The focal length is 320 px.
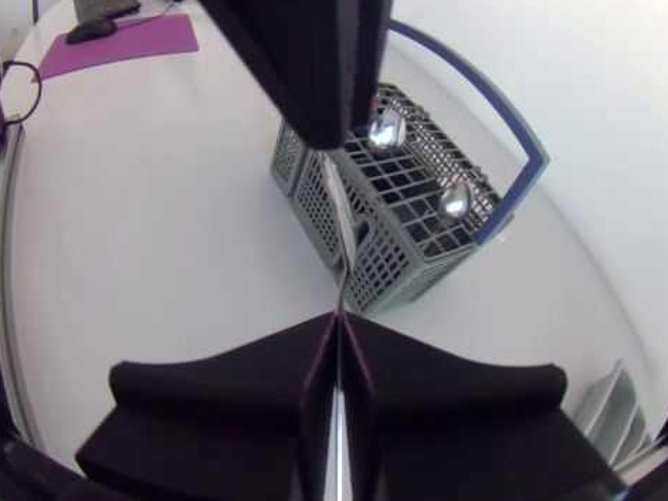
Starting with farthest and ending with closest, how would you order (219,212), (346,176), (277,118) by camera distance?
1. (277,118)
2. (219,212)
3. (346,176)

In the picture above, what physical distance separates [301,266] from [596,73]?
0.669m

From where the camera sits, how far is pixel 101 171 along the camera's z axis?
29.8cm

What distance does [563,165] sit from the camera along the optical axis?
0.548 meters

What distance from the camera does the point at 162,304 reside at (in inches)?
9.96

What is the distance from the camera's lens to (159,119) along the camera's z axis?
1.202ft

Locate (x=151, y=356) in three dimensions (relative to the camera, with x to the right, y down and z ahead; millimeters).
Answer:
(-152, 90, 227)

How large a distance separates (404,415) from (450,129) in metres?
0.655

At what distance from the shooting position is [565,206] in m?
0.574

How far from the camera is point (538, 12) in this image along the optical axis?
44.3cm

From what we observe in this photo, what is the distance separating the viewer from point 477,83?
0.637 ft

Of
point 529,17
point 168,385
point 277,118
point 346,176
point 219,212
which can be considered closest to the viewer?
point 168,385

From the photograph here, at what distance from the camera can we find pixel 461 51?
0.641 m

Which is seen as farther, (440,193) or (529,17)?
(529,17)

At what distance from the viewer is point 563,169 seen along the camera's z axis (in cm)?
55.2

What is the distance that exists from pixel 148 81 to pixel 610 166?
2.848 ft

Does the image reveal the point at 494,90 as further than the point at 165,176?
No

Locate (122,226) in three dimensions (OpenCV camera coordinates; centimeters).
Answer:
(-21.4, -2.1, 27.6)

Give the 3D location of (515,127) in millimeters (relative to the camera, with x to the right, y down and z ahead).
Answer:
(123, -83, 183)

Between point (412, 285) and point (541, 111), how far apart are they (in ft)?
1.893

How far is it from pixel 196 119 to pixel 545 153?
40.8cm

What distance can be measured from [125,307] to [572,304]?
61.6cm
